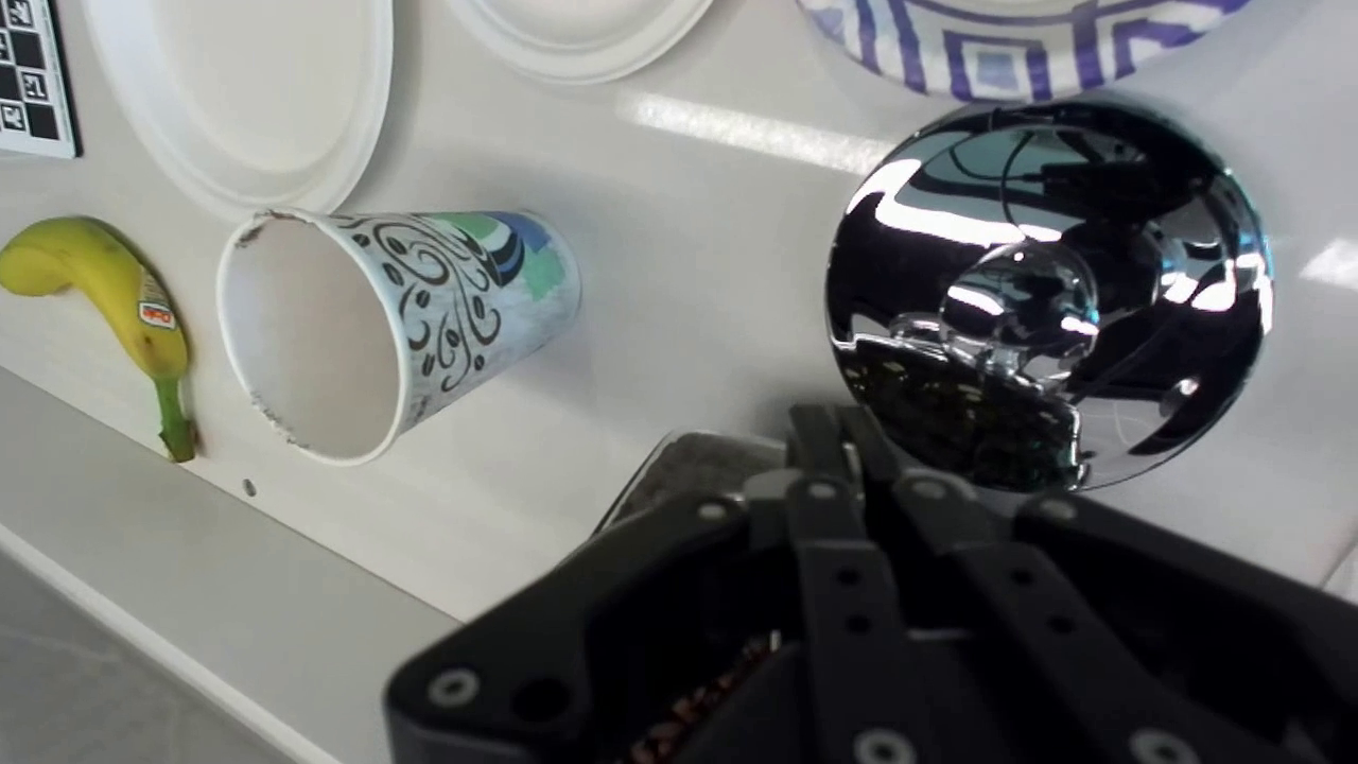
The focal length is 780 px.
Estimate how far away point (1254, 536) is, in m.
0.244
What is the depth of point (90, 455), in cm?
53.8
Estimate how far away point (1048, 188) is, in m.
0.230
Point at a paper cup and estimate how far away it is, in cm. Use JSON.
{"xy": [361, 330], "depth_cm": 29.9}
